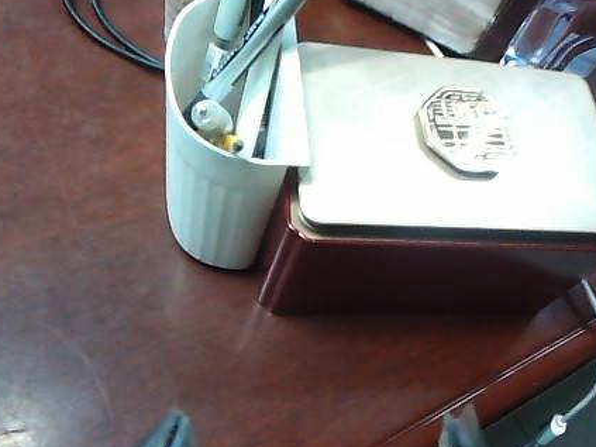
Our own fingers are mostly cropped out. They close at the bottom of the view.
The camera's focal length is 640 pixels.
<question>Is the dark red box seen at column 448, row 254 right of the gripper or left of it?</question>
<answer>right</answer>
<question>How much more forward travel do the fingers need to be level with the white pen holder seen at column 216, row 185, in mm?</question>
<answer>147</answer>
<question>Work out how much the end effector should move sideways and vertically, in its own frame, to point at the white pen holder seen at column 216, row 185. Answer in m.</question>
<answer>left: 0.054, down: 0.049</answer>
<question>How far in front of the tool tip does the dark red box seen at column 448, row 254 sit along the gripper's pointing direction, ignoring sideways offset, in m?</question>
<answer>0.152</answer>
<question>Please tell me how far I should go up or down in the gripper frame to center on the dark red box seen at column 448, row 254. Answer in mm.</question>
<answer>down: 85</answer>
